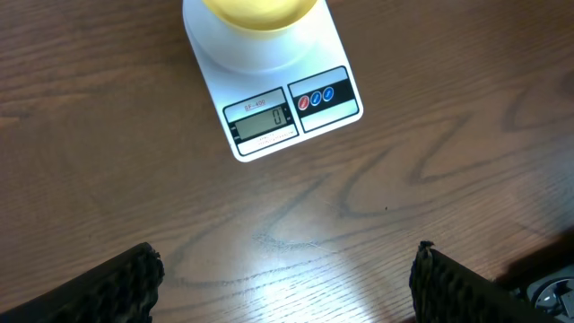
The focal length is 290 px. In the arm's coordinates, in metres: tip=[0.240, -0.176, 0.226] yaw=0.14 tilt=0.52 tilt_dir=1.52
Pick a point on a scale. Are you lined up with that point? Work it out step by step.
Scale: at (279, 85)
Going straight down, the gripper lands at: (264, 203)
Offset right in the image ≈ 0.012 m
Offset up in the image ≈ 0.126 m
Image right, in the arm's axes = (cos(yaw), sin(yaw)) = (cos(0.14), sin(0.14)) = (0.990, 0.140)
Image up, in the arm's axes = (-sin(yaw), cos(yaw)) = (-0.140, 0.990)
Move = offset right × image right + offset up × image up = 0.012 × (0.990, 0.140) + 0.126 × (-0.140, 0.990) = (-0.006, 0.126) m
Target = tip + move = (0.240, -0.176) + (-0.006, 0.126) = (0.234, -0.050) m
Distance to move = √((-0.006)² + 0.126²) = 0.126 m
Lined up (within 0.02 m)? 0.126 ≥ 0.02, so no
